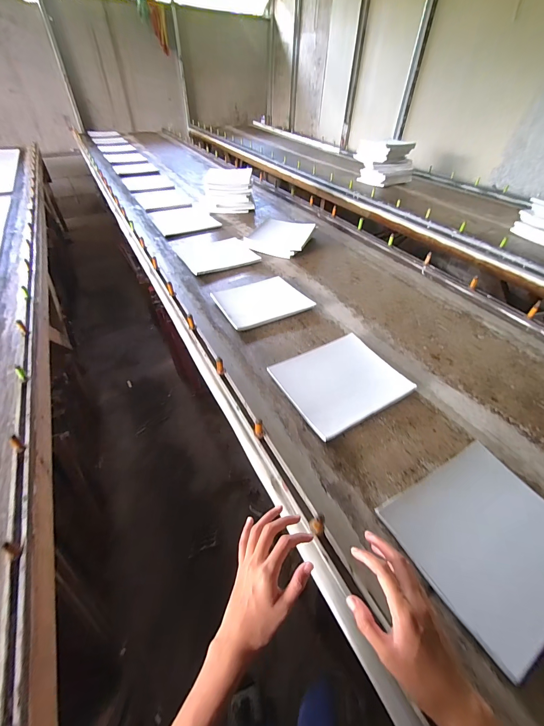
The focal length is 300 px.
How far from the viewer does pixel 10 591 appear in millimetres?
436

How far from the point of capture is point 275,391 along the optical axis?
697 millimetres

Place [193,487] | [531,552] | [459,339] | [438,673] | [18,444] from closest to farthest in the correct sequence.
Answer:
[438,673]
[531,552]
[18,444]
[459,339]
[193,487]

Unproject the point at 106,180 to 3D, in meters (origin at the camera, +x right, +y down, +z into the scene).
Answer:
(-1.021, -1.126, 1.840)

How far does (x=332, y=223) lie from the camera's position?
1444mm

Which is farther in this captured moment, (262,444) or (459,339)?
(459,339)

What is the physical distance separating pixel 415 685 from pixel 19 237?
1996mm

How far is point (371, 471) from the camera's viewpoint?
1.855 ft

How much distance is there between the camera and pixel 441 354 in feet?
2.63

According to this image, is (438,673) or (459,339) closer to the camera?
(438,673)

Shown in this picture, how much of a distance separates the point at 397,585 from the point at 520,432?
1.718 feet

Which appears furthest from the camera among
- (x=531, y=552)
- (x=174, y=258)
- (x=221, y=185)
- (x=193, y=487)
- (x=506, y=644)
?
(x=221, y=185)

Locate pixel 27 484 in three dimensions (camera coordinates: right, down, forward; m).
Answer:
(-0.457, 0.228, 0.559)

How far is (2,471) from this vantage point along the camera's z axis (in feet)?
1.97

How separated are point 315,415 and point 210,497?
901mm

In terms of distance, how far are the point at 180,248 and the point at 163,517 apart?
1.11 meters

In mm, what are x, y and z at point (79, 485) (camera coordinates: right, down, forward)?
(-733, 466, 1139)

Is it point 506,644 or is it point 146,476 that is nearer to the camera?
point 506,644

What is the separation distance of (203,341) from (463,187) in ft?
6.95

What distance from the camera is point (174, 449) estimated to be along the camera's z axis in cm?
143.8

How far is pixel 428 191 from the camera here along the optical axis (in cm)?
198.1

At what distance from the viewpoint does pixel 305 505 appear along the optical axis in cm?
48.2

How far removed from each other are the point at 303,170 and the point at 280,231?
3.859ft
